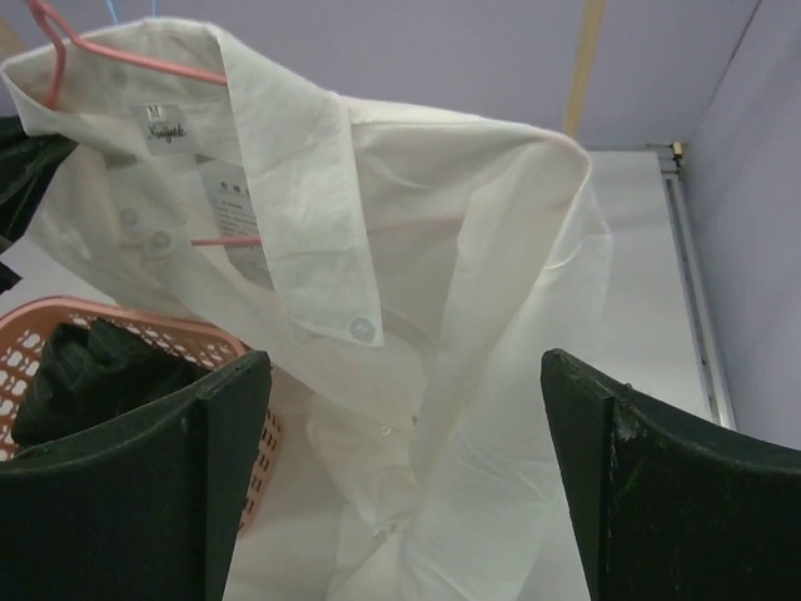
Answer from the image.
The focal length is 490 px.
In the picture, do the jaws of the gripper sit to the left or to the right of the collar located at (293, 144)? Answer: right
To get to the white shirt located at (359, 266), must the dark cloth located at (98, 372) move right or left in the picture? Answer: right
The collar located at (293, 144) is the target. Does the dark cloth located at (98, 372) need to go farther from the camera or closer to it to reach it? Answer with one word. Answer: closer
The direction from the white shirt located at (359, 266) to the collar located at (293, 144) in the image: down or up? Answer: up
If the robot picked up the white shirt located at (359, 266) and set it down at the dark cloth located at (98, 372), would the object move farther from the camera or closer to the camera? Answer: farther
Which direction on screen, down or up, brings the collar located at (293, 144) to the dark cloth located at (98, 372)? Answer: down
